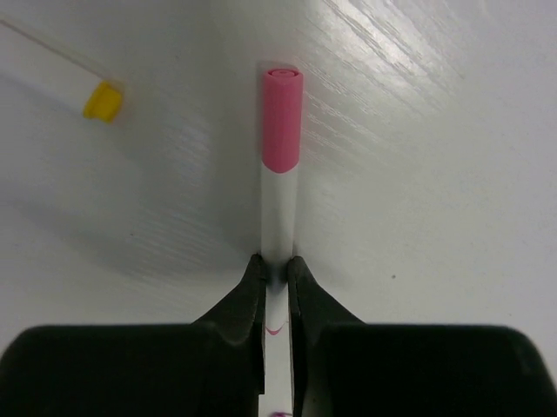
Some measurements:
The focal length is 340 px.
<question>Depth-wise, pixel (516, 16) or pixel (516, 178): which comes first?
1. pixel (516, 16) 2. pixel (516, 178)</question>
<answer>1.</answer>
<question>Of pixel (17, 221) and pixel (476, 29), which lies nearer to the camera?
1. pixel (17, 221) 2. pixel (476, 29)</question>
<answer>2.</answer>
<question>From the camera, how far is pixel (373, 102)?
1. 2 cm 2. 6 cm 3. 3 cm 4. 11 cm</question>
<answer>4.</answer>
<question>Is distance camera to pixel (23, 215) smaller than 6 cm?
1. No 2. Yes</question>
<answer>1.</answer>
